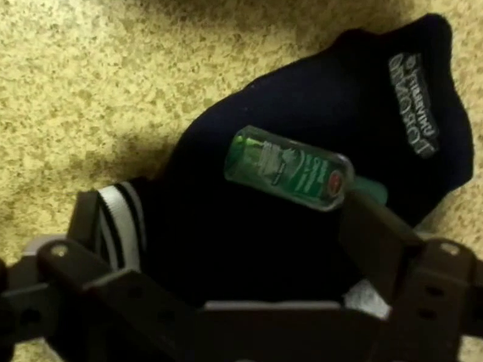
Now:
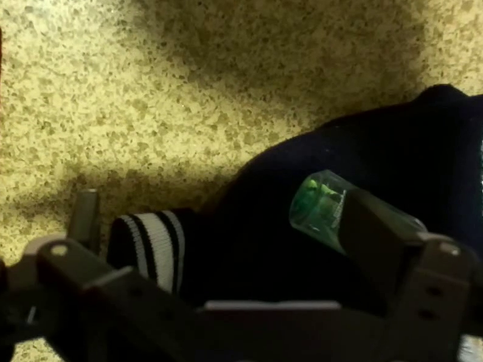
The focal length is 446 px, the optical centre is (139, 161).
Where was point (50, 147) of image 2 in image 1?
[16, 143]
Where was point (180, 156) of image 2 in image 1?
[129, 132]
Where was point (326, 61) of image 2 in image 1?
[242, 27]
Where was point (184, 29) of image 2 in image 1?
[109, 22]
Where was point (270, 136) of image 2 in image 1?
[204, 102]
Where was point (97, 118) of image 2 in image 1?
[50, 112]
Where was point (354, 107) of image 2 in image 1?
[275, 64]
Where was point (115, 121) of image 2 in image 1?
[66, 112]
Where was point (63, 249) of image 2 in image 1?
on the gripper
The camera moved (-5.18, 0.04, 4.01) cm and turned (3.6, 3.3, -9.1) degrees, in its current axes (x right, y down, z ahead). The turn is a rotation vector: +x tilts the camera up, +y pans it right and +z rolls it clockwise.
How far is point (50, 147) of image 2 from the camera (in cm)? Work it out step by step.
Same point in image 1: (16, 143)
Lens distortion: small
Corrected for the turn = (16, 143) rotated by (-3.6, -3.3, 9.1) degrees = (-9, 149)
Shift in x = -9 - 50 = -59 px
Pixels from centre = -9 - 139 = -148 px
Depth = (focal length × move right - pixels from centre × move ahead) / shift = (446 × (-5.18) - (-148) × 4.01) / (-59) = (-2310.28 - (-593.48)) / (-59) = -1716.8 / (-59) = 29.1 cm
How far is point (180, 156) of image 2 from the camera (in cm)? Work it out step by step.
Same point in image 1: (129, 132)
Lens distortion: small
Corrected for the turn = (129, 132) rotated by (-3.6, -3.3, 9.1) degrees = (106, 157)
Shift in x = 106 - 180 = -74 px
Pixels from centre = 106 - 139 = -33 px
Depth = (focal length × move right - pixels from centre × move ahead) / shift = (446 × (-5.18) - (-33) × 4.01) / (-74) = (-2310.28 - (-132.33)) / (-74) = -2177.95 / (-74) = 29.4 cm
